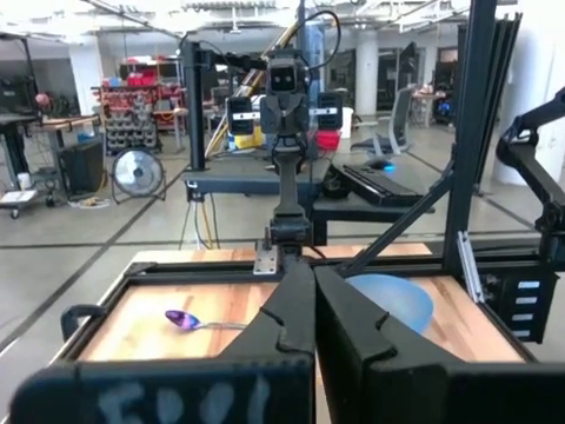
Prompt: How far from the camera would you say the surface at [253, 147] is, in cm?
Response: 136.5 centimeters

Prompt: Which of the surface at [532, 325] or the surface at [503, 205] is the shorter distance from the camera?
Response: the surface at [532, 325]

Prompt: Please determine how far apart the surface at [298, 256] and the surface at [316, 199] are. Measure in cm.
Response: 31.1 centimeters

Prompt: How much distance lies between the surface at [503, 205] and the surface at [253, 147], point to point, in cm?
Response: 231.8 centimeters

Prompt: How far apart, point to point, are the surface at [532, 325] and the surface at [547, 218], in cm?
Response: 24.4 centimeters

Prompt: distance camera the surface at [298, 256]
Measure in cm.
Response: 82.4 centimeters

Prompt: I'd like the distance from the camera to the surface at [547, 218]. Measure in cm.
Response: 79.9 centimeters

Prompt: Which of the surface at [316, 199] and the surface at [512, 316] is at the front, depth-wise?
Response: the surface at [512, 316]

